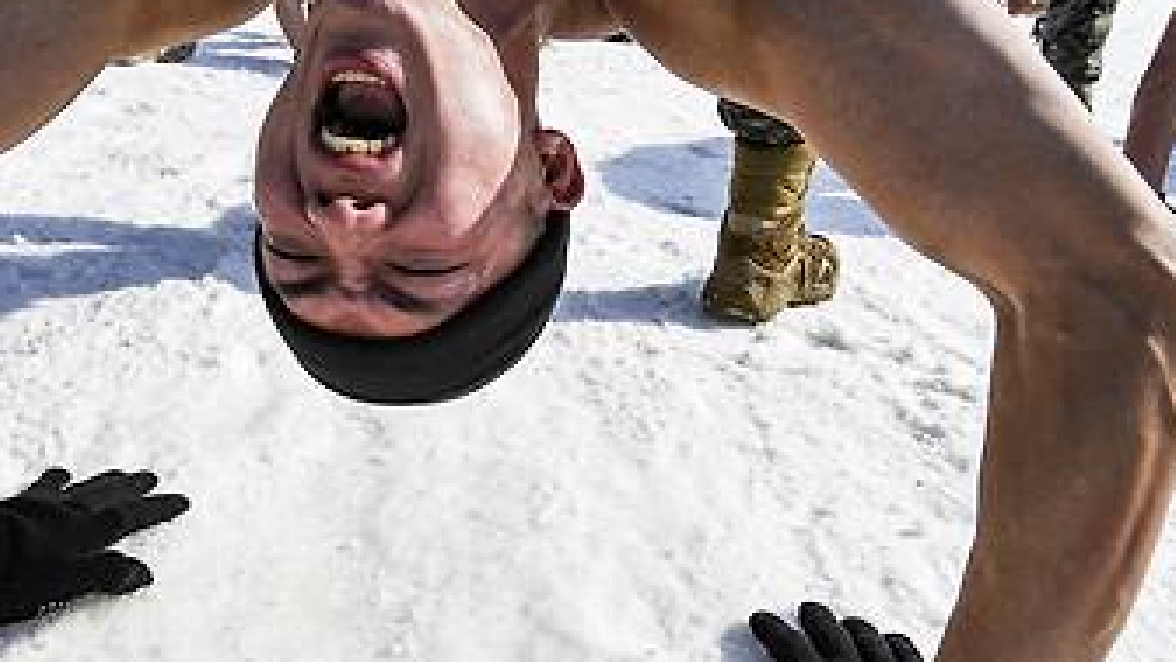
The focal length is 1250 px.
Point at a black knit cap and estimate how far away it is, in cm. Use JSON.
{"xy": [432, 348], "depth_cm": 63.0}
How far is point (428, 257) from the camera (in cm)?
60.6
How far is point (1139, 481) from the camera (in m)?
0.652
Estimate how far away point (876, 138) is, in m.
0.665
